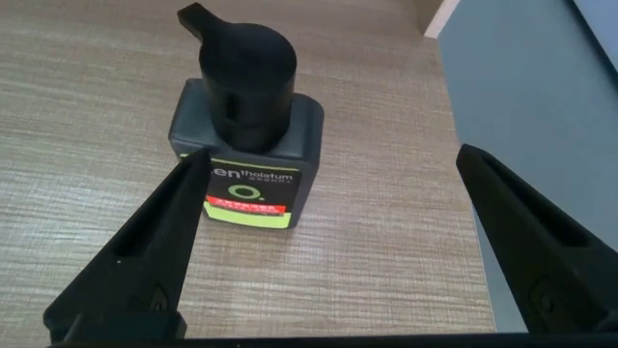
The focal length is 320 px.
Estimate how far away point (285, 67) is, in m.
0.10
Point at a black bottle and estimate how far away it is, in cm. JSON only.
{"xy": [243, 116], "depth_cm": 10.4}
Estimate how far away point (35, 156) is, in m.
0.21
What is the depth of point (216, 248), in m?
0.20
